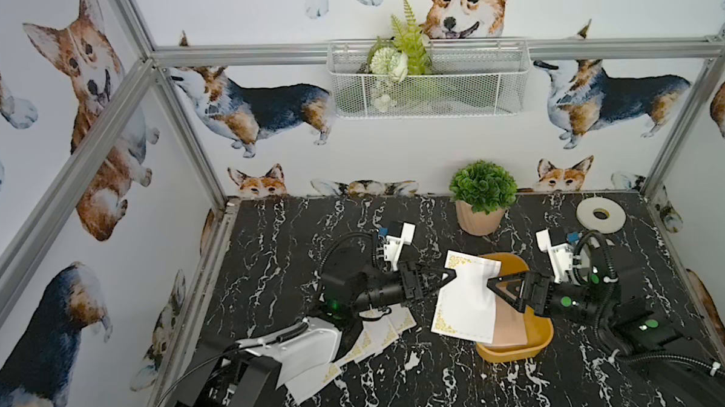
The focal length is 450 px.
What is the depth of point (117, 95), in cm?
83.8
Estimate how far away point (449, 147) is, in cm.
115.5
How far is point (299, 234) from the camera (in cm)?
116.1
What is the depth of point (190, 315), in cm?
104.4
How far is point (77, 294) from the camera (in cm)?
72.7
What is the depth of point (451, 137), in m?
1.13
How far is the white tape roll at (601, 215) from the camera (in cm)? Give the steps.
Endpoints: (576, 215), (626, 215)
True span ≈ 13.1 cm
Span in the image = 626 - 576 = 50 px
Depth = focal length · true span / span in the image = 450 · 13.1 / 50 = 117.9 cm
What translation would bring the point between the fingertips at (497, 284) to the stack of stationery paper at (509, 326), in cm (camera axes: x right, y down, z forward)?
6.2, 11.3, 20.2
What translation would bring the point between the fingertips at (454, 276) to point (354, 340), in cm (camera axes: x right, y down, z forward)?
-16.5, 9.5, -7.7
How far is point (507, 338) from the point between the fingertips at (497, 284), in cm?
22.9
